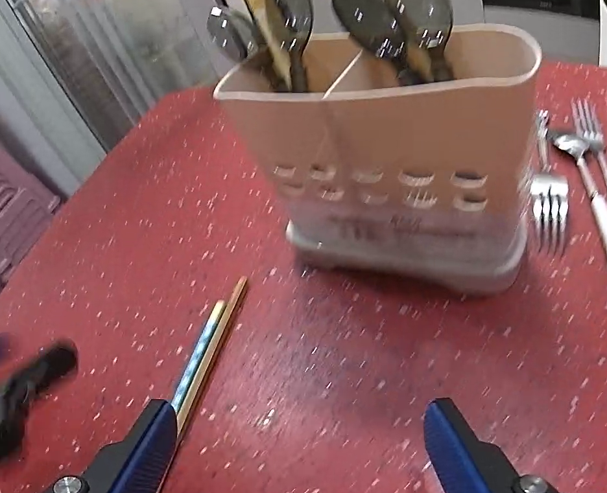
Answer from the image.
the spot at pixel (x=555, y=433) depth from viewpoint: 147 millimeters
the spot at pixel (x=239, y=169) / the spot at pixel (x=555, y=433) distance: 344 millimeters
depth gap the spot at pixel (x=185, y=229) vs the spot at pixel (x=405, y=148): 186 millimeters
farthest of the spot at pixel (x=578, y=319) and the spot at pixel (x=380, y=294): The spot at pixel (x=380, y=294)
